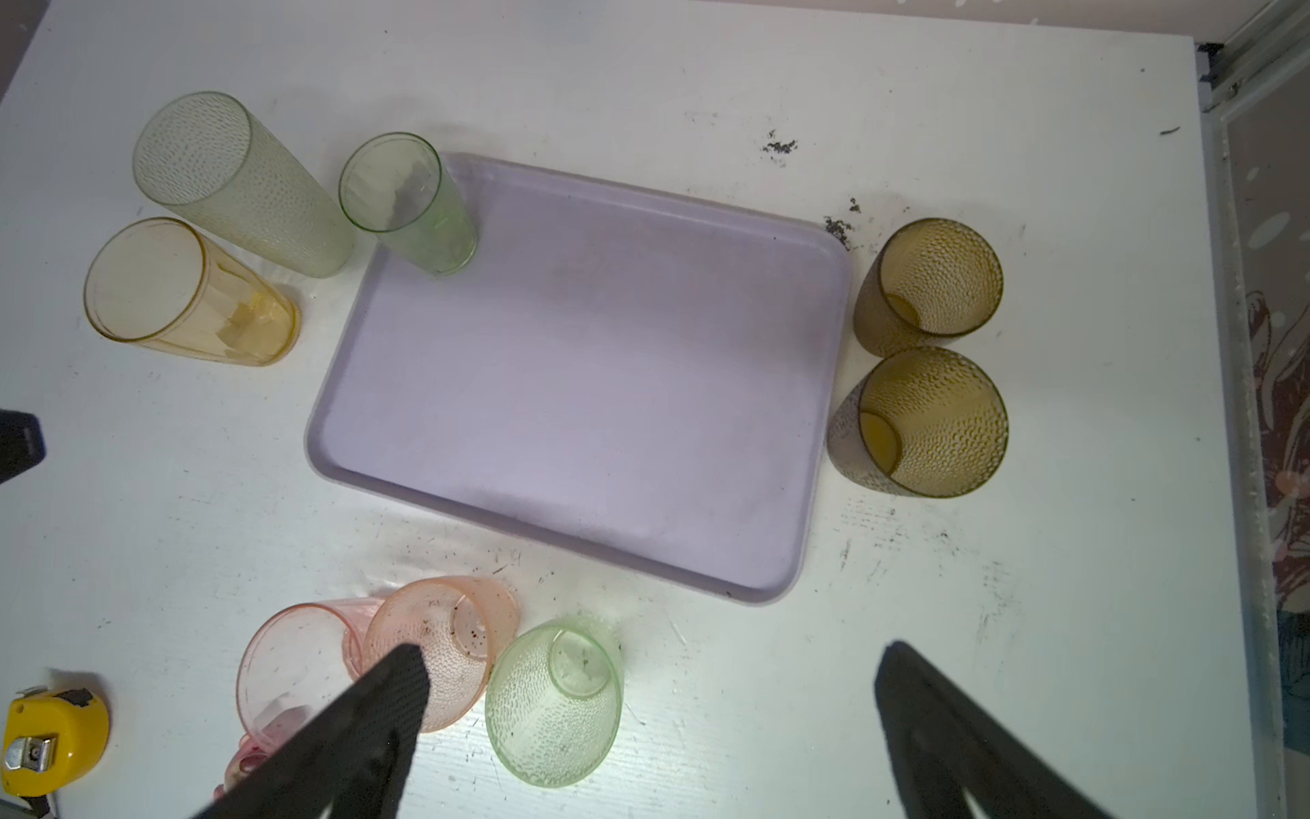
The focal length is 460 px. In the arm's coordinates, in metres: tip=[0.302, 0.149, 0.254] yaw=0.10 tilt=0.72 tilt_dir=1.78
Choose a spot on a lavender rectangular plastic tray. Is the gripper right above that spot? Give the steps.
Lavender rectangular plastic tray: pixel (584, 394)
Where the gripper would land: (683, 565)
Gap right in the image ≈ -0.073 m
Gap up in the image ≈ 0.118 m
Image right, in the arm's axes = (cos(yaw), sin(yaw)) = (cos(0.10), sin(0.10)) = (0.995, 0.100)
Image up, in the arm's axes = (-sin(yaw), cos(yaw)) = (-0.100, 0.995)
Move = gap right × image right + gap up × image up = -0.073 × (0.995, 0.100) + 0.118 × (-0.100, 0.995) = (-0.084, 0.110) m
Goal = tip + move = (0.302, 0.149) + (-0.084, 0.110) = (0.218, 0.259) m
Length of the move = √((-0.084)² + 0.110²) = 0.138 m
Lined up (within 0.02 m)? 0.138 ≥ 0.02, so no
